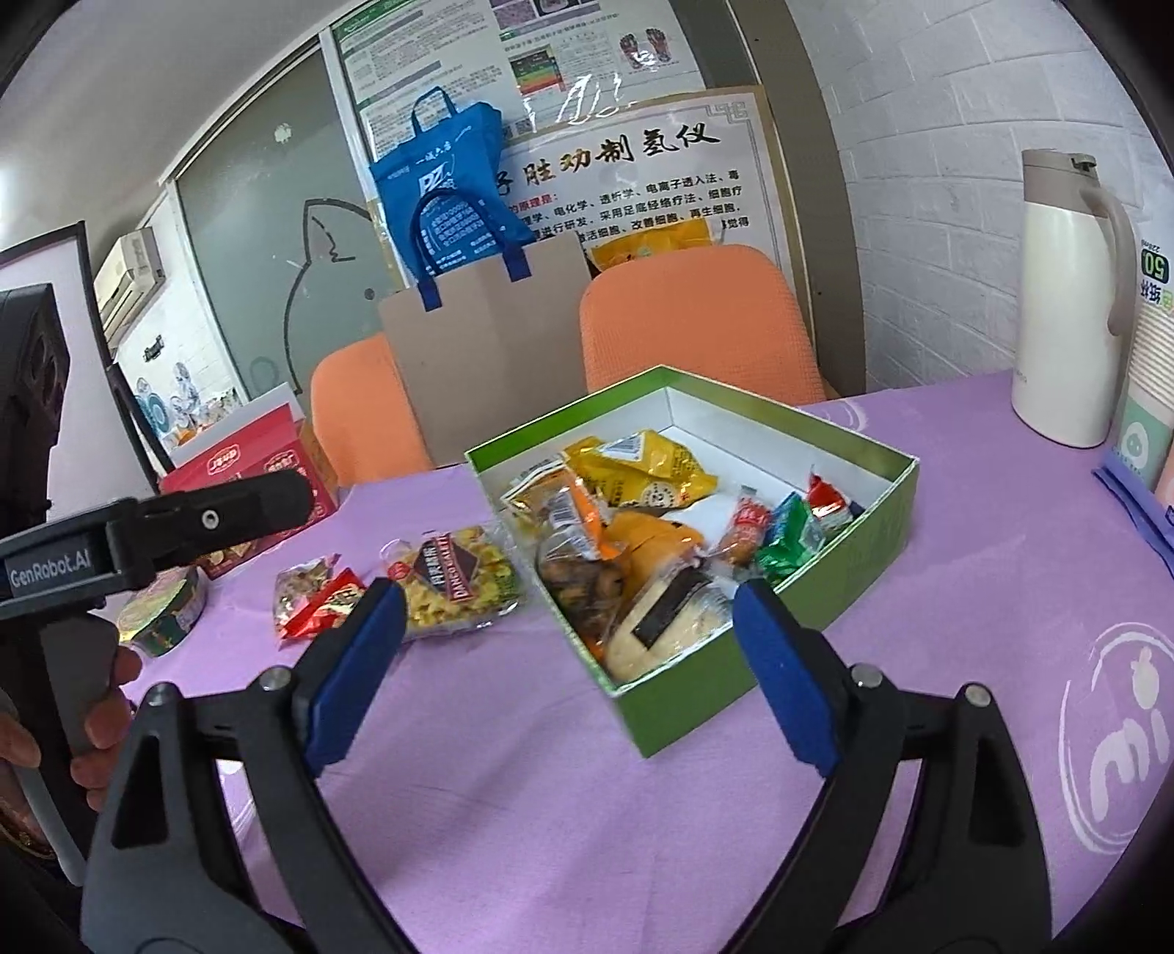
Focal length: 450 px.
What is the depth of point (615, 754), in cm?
18.3
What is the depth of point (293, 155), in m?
0.832
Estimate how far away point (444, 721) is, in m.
0.218
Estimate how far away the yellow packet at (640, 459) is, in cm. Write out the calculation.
Physical span: about 4.8 cm
Edge pixels: (640, 431), (640, 505)
Span in pixels = 505 - 431 = 74 px
Distance from the camera = focal length * physical span / span in pixels = 450 * 4.8 / 74 = 29.2 cm
